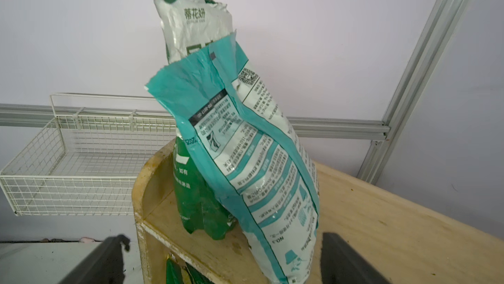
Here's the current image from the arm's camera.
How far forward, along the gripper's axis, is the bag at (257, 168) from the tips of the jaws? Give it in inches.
around 2.7 in
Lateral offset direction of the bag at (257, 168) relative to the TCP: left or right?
right
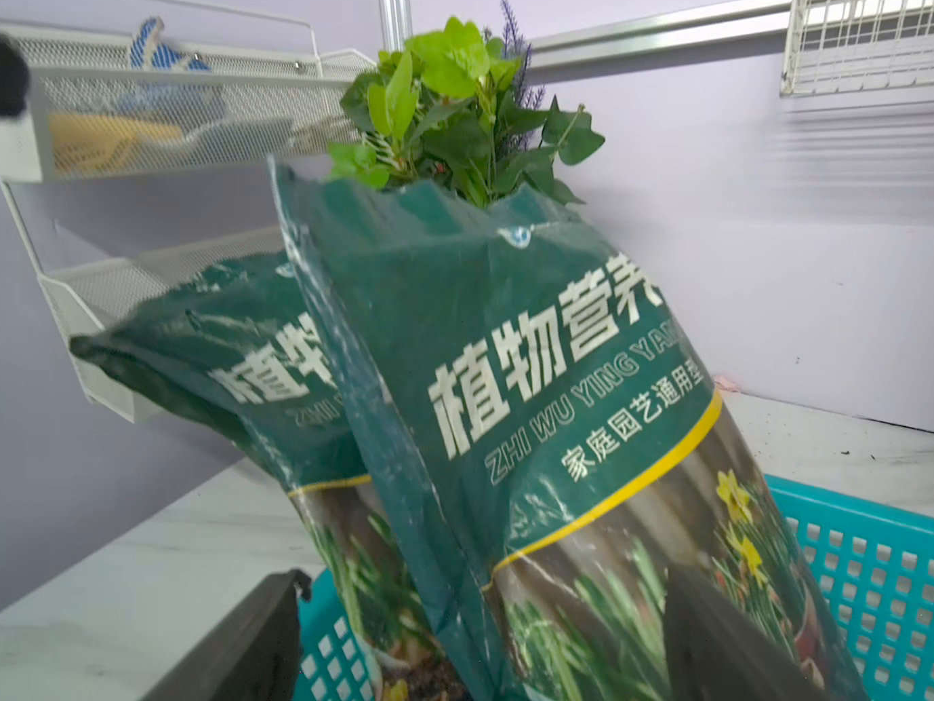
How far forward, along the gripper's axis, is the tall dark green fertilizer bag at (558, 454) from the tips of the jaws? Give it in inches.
around 3.0 in
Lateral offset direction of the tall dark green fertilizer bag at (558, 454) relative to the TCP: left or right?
right
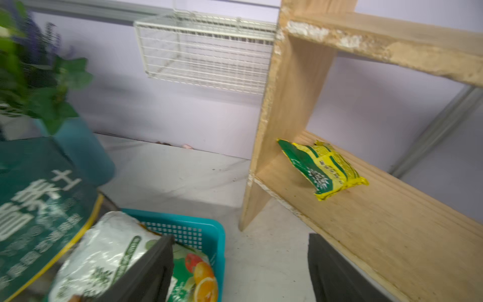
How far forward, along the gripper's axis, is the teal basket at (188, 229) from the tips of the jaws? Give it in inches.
around 7.0 in
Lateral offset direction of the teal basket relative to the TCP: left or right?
left
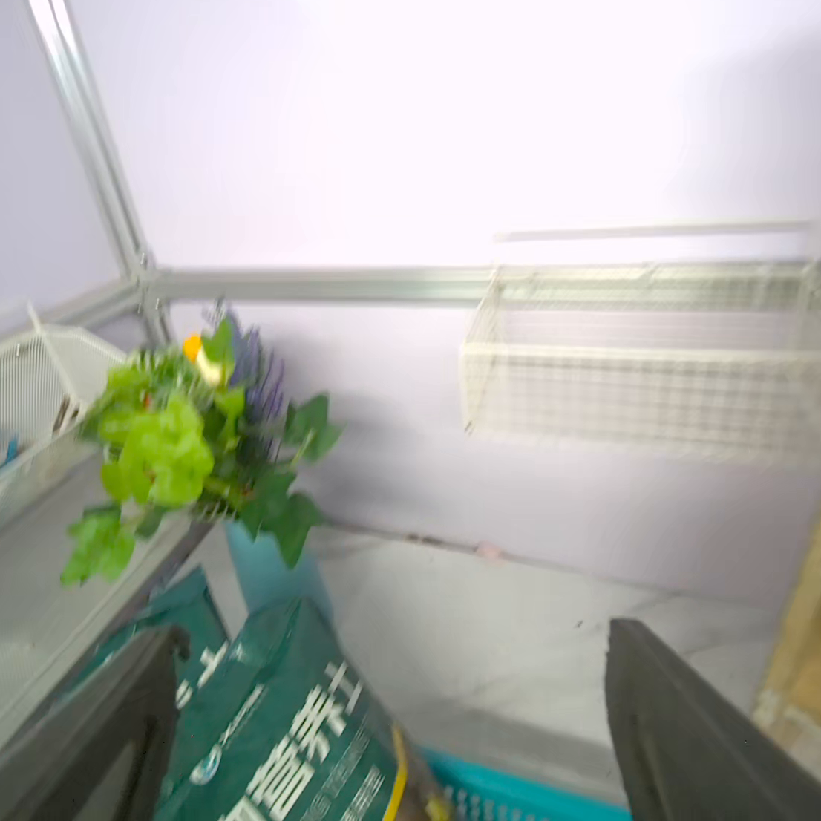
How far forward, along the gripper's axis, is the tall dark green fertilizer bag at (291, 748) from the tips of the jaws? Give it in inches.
around 4.6 in
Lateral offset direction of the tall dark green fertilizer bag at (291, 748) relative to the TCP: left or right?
left
